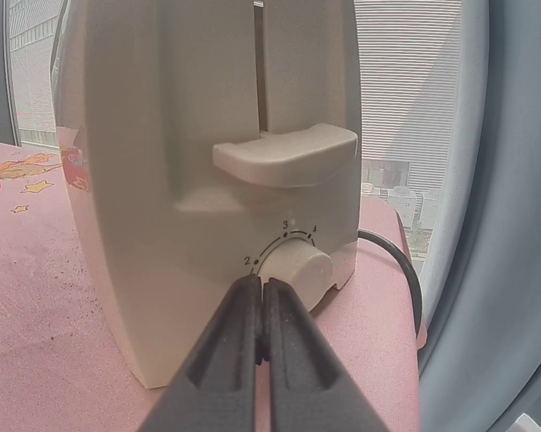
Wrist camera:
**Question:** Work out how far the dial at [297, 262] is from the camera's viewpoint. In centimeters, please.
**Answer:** About 10 centimeters.

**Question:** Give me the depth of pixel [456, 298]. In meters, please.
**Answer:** About 0.42 meters.

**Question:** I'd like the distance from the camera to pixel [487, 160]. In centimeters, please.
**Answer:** About 32 centimeters.

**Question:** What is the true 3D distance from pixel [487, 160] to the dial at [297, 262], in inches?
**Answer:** About 14 inches.

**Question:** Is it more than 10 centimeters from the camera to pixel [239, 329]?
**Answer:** No.

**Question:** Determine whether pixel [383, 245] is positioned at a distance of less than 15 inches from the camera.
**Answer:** Yes.

